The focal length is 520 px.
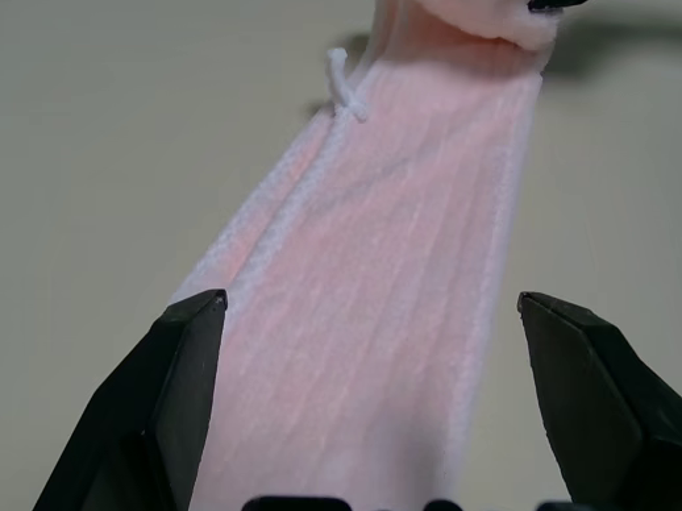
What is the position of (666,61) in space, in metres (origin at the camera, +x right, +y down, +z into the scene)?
(0.240, -0.143, 0.388)

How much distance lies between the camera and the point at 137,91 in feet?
1.118

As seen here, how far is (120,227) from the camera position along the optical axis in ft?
0.838

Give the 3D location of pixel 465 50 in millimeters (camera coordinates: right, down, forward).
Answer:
(89, -147, 375)

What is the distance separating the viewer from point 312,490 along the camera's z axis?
6.92 inches

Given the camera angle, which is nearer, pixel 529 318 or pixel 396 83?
pixel 529 318

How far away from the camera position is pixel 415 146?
0.298 metres

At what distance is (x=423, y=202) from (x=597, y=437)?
189 mm

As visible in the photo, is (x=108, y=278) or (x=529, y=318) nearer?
(x=529, y=318)

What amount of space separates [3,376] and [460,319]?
185mm

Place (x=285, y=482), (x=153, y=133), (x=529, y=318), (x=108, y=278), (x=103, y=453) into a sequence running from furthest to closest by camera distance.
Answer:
(x=153, y=133), (x=108, y=278), (x=285, y=482), (x=529, y=318), (x=103, y=453)

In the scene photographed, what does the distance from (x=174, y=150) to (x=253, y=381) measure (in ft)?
0.522

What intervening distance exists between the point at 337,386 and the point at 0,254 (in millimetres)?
174

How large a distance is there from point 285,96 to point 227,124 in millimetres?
47

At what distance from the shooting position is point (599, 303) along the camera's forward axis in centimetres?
23.4

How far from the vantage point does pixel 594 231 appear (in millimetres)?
264

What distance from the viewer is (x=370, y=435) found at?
0.188m

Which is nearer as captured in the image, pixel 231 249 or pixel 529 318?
pixel 529 318

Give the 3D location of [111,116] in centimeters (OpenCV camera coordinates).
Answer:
(-14.4, -8.7, 32.0)

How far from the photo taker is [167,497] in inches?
3.14

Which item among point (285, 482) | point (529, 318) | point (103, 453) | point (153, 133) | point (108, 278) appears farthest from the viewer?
point (153, 133)

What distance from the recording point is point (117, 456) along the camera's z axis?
71mm

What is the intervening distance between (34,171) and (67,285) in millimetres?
93
